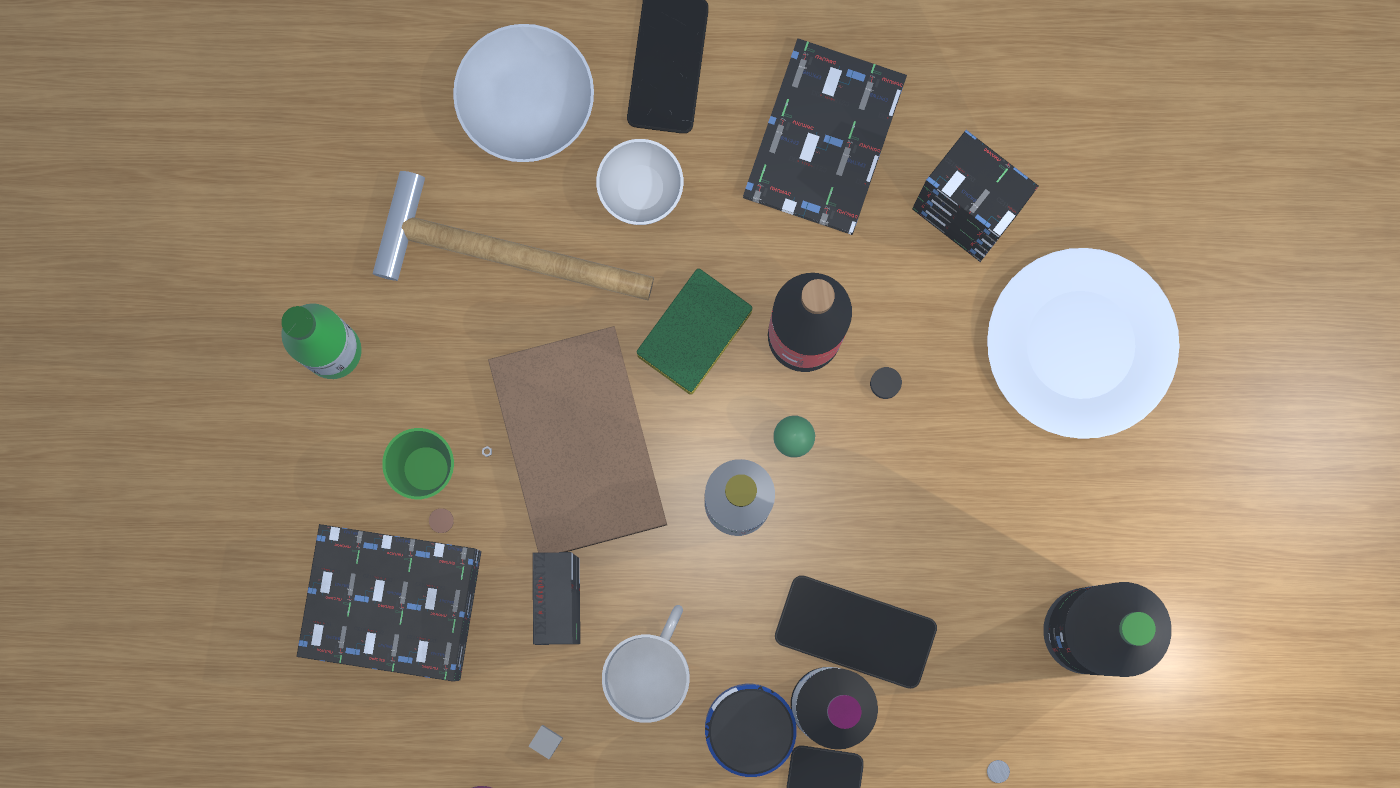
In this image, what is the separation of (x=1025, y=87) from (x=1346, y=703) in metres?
0.71

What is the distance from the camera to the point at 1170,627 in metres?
2.37

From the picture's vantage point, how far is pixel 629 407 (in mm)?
2597

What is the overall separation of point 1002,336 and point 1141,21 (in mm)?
365

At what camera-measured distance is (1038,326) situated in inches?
103.38

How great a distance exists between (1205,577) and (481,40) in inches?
36.35

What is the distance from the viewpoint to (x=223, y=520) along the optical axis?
2610 mm

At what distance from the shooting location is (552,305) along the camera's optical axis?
263.2 cm

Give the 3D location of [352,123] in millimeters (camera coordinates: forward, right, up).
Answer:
(2650, -361, 281)

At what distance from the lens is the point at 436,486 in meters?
2.61

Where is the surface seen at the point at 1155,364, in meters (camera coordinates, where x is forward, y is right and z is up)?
(2.613, 0.466, 0.030)

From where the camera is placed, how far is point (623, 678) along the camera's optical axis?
8.498 ft

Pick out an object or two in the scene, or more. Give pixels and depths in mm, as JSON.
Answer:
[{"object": "bottle", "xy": [739, 497], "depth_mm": 2401}, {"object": "book", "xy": [824, 136], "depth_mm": 2635}]

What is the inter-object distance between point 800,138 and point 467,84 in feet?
1.14

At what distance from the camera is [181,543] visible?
102.65 inches
